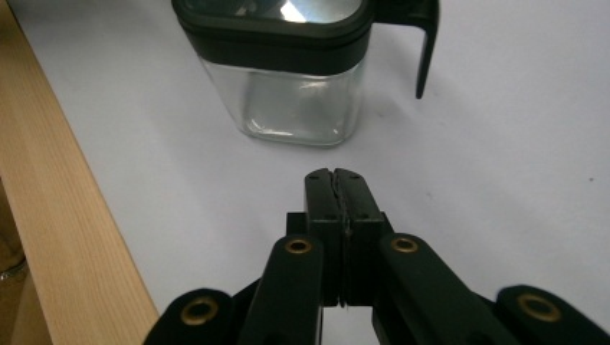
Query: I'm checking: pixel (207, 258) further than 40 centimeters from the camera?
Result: Nope.
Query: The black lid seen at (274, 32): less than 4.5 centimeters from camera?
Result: Nope.
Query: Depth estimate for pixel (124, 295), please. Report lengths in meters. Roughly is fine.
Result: The camera is 0.17 meters from pixel (124, 295).
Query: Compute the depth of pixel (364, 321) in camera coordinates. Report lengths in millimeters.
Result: Somewhere near 150 millimeters.
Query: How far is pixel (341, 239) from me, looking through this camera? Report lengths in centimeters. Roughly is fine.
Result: About 8 centimeters.
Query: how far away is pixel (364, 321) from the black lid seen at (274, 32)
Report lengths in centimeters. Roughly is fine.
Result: Close to 13 centimeters.
